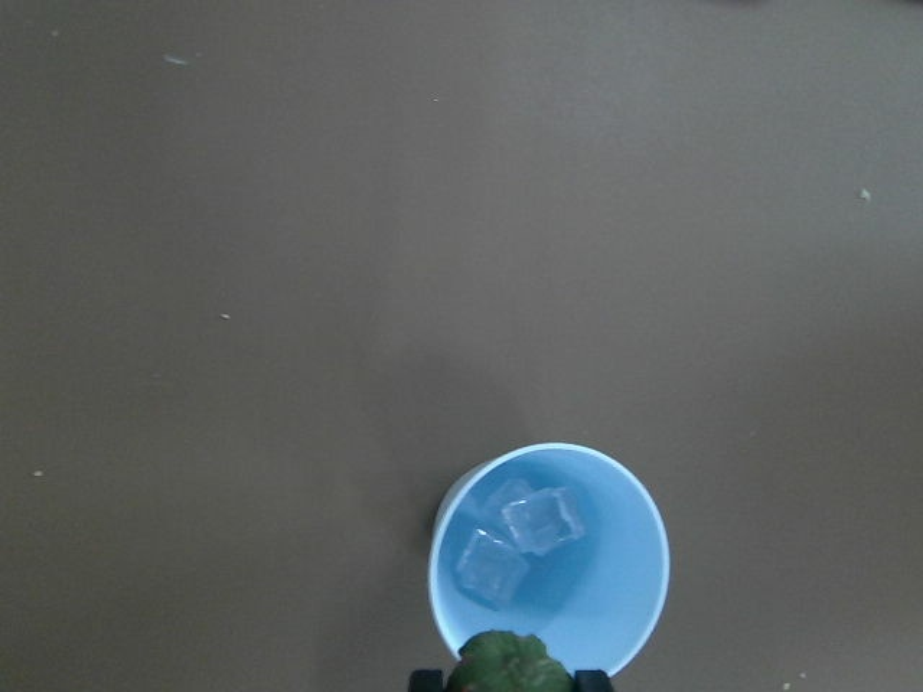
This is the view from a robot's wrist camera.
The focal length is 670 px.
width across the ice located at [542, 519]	3 cm
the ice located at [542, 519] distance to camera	29 cm
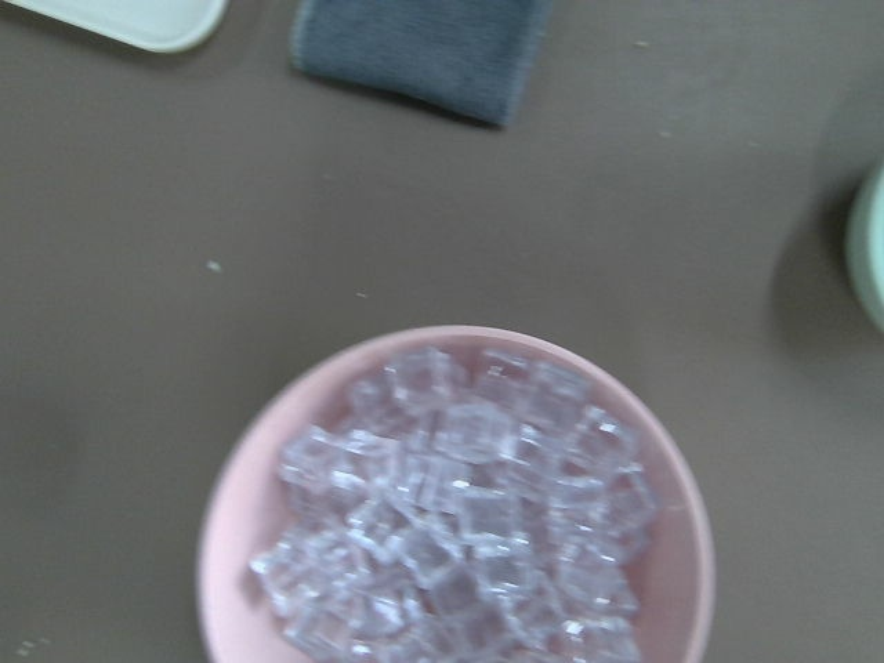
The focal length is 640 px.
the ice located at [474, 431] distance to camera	27 cm
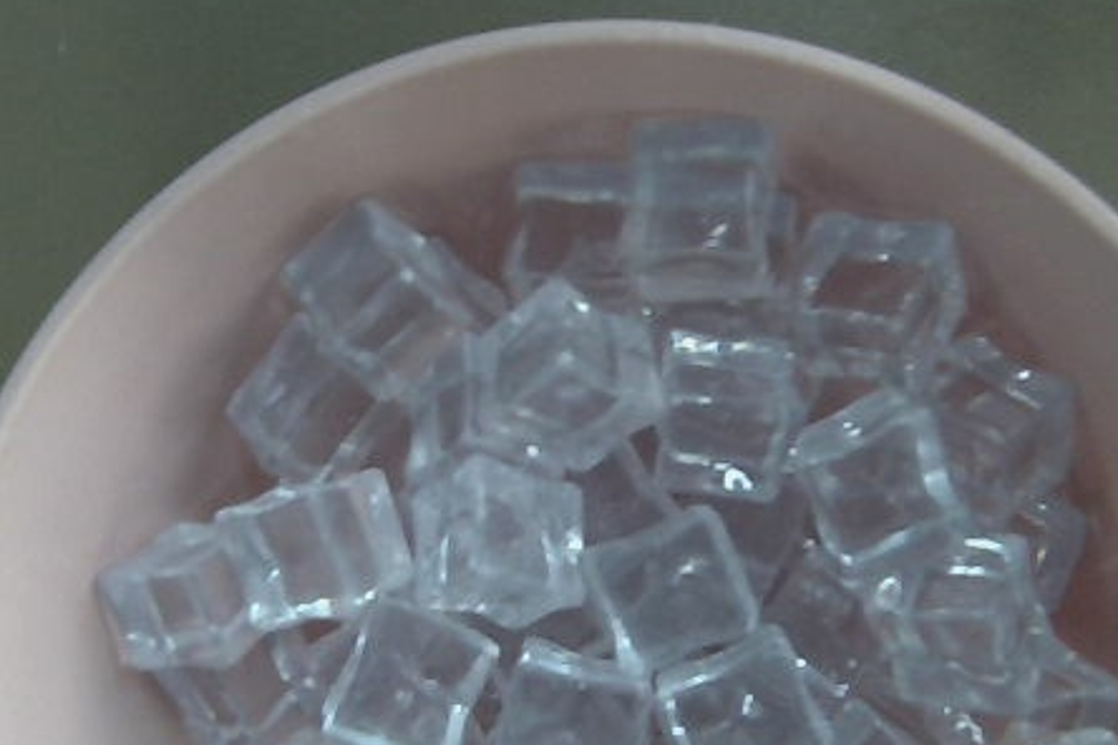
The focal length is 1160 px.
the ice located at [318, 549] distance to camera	19 cm
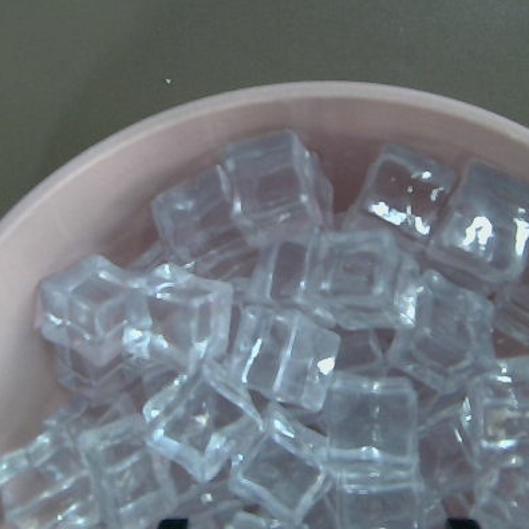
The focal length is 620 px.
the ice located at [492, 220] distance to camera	16 cm
